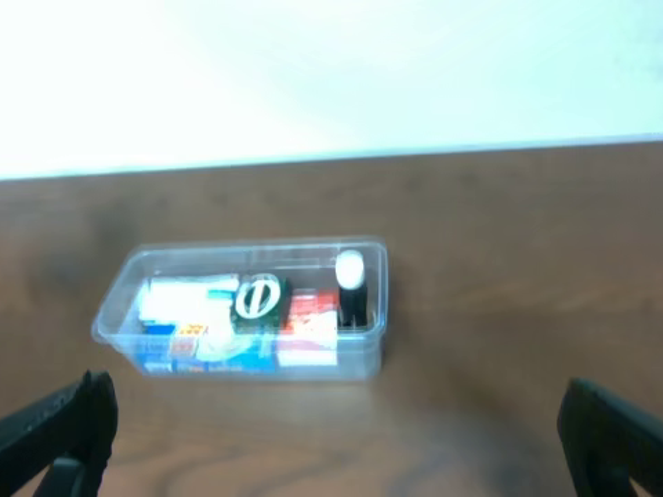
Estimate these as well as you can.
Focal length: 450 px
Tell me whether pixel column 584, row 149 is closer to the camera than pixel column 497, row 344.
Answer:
no
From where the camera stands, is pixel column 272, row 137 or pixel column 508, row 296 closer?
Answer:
pixel column 508, row 296
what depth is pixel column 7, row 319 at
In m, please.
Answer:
0.666
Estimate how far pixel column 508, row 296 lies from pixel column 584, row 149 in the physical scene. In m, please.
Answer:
0.348
